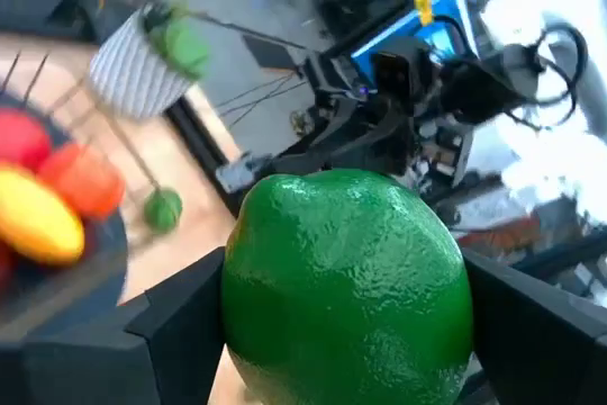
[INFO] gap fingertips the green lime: 38 mm
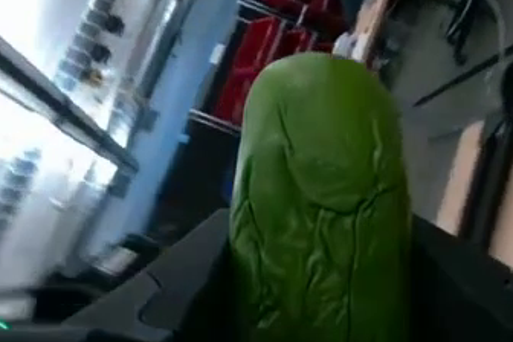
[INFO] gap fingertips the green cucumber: 29 mm
